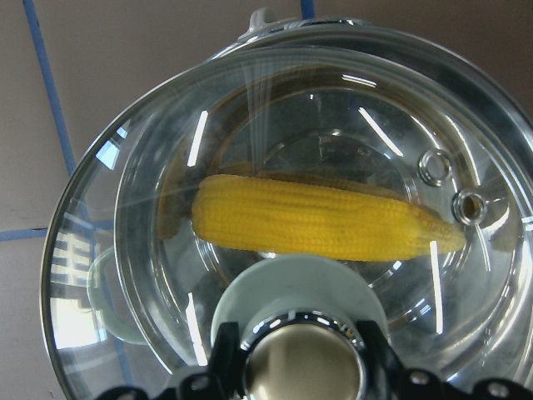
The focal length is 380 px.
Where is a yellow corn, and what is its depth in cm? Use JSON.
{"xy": [316, 219], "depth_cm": 24.5}
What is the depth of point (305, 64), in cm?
20.0
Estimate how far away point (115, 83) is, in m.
0.342
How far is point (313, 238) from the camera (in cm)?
24.7
